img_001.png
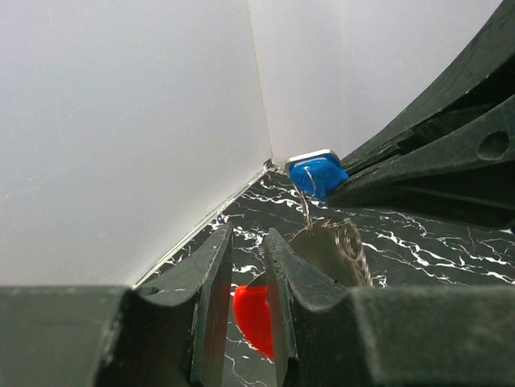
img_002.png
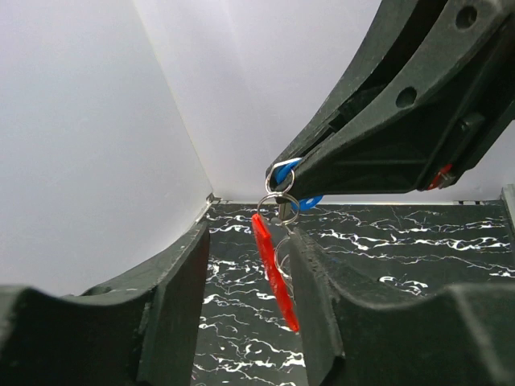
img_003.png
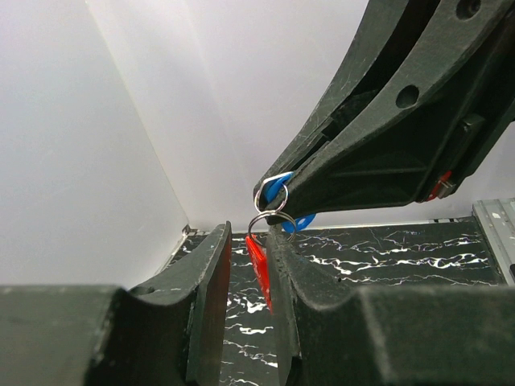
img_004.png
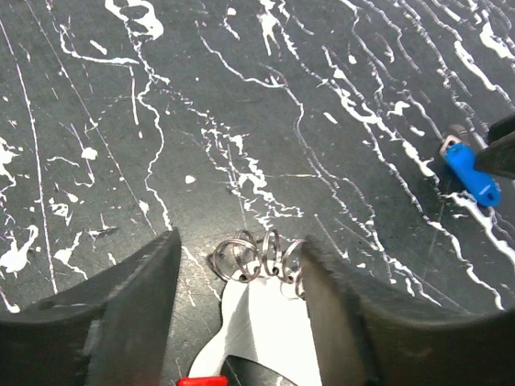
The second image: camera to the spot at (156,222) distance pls Maybe 817mm.
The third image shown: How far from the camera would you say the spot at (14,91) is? 559mm from the camera.
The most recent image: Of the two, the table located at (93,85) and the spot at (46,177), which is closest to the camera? That's the spot at (46,177).
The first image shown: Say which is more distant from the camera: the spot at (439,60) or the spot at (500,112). The spot at (439,60).
